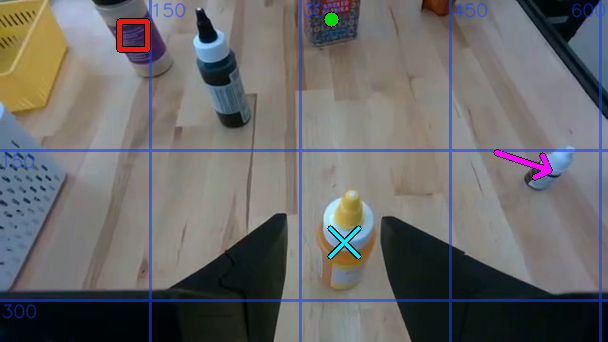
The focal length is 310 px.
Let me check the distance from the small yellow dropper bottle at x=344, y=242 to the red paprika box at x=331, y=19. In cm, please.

30.8

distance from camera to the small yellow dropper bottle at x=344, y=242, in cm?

16.1

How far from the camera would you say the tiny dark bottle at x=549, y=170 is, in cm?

25.1

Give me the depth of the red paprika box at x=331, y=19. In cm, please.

37.3

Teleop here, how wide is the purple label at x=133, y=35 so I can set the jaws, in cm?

4.3

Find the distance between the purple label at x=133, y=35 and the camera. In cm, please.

33.2

